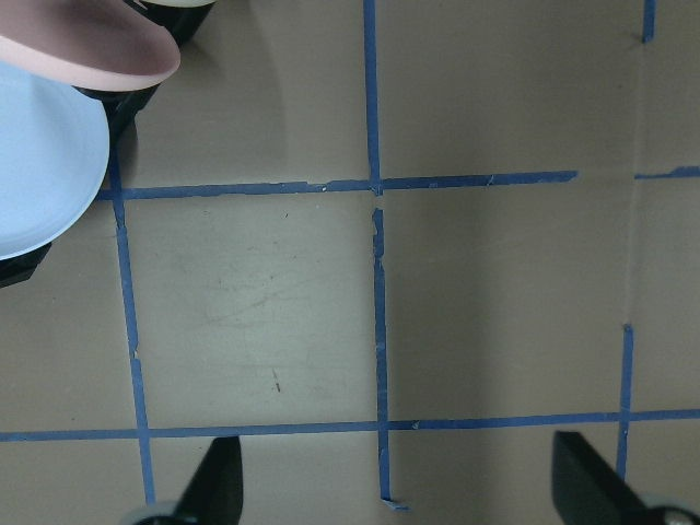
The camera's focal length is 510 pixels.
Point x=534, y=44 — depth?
445mm from the camera.
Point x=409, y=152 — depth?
467mm from the camera.
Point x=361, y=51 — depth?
448mm from the camera.
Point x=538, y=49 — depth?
446mm from the camera.
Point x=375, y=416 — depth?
520mm from the camera.
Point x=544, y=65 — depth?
448mm from the camera.
